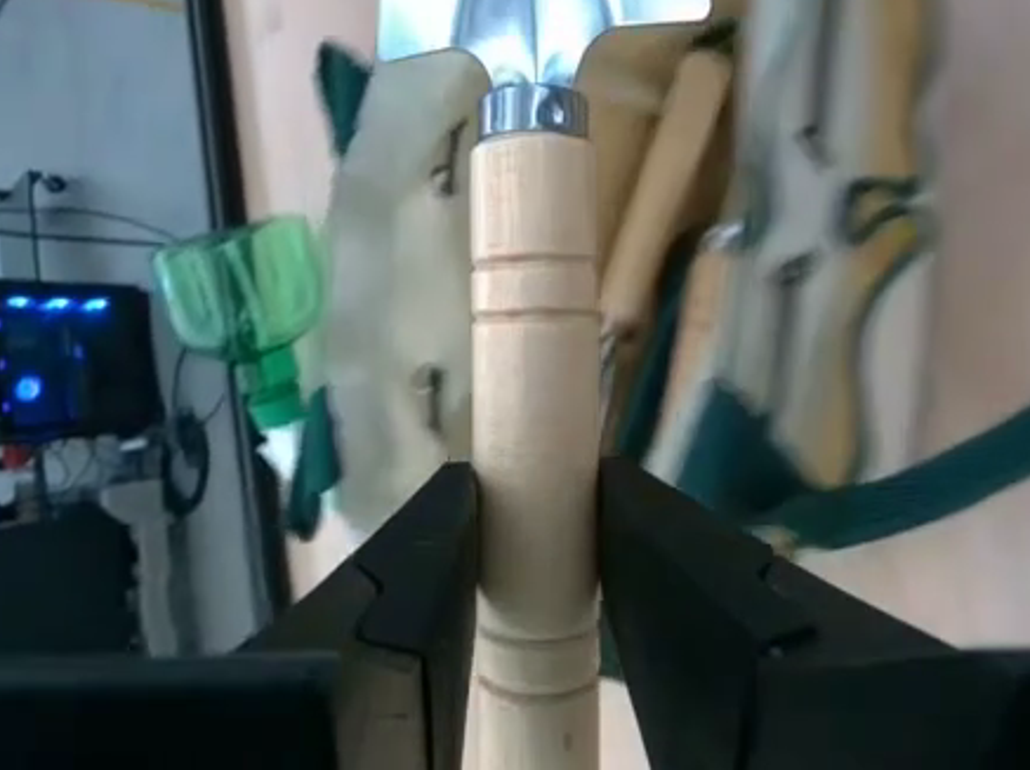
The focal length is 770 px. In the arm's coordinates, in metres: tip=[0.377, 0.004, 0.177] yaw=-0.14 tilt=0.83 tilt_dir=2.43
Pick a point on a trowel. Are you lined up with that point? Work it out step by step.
Trowel: at (536, 326)
Going straight down, the gripper lands at: (871, 437)
Offset right in the image ≈ 0.008 m (measured in the arm's xy plane; from this camera angle, the point appears left of the landing spot)
Offset up in the image ≈ 0.021 m
Image right, in the arm's axes = (cos(yaw), sin(yaw)) = (cos(-0.14), sin(-0.14)) = (0.990, -0.140)
Image up, in the arm's axes = (-sin(yaw), cos(yaw)) = (0.140, 0.990)
Move = offset right × image right + offset up × image up = 0.008 × (0.990, -0.140) + 0.021 × (0.140, 0.990) = (0.011, 0.020) m
New position = tip + move = (0.377, 0.004) + (0.011, 0.020) = (0.388, 0.024) m
Length of the move = √(0.011² + 0.020²) = 0.023 m
Lined up (within 0.02 m)? 0.023 ≥ 0.02, so no
